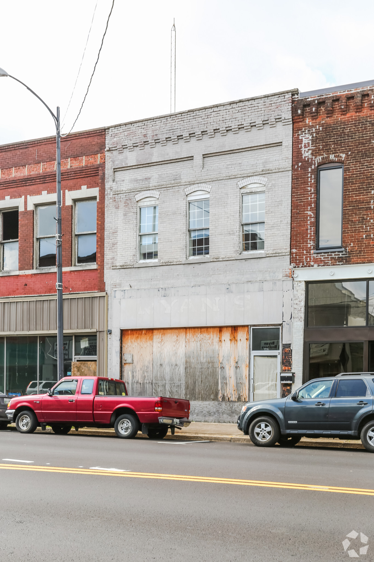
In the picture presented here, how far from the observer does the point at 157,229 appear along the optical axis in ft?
68.4

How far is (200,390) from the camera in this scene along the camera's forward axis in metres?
19.6

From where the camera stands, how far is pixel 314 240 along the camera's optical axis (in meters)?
18.1

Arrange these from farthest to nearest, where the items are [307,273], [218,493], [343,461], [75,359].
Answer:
1. [75,359]
2. [307,273]
3. [343,461]
4. [218,493]

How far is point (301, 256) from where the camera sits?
18328 millimetres

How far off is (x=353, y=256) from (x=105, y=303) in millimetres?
8290

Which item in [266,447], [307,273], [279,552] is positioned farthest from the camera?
[307,273]

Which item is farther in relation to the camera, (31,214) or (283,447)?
(31,214)

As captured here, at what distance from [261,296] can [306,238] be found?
2.12 m

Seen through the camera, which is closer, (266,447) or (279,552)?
(279,552)

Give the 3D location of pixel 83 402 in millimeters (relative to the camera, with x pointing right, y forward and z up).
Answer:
(-2549, 15789, -2969)

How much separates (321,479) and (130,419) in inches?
278

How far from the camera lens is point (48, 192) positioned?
22844 mm

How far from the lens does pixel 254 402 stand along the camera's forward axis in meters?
14.0

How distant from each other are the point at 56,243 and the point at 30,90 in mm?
4437

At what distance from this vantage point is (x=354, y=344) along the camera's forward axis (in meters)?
17.4

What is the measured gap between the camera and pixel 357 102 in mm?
17828

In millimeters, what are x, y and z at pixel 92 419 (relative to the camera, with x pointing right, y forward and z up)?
(-2285, 15594, -3357)

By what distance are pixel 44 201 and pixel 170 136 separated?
525 centimetres

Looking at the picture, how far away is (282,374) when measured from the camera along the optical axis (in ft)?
59.4

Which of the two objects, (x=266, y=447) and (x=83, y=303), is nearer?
(x=266, y=447)

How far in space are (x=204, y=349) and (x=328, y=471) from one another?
394 inches

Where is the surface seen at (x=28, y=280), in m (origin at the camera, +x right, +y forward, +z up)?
(-5.64, 22.91, 0.01)
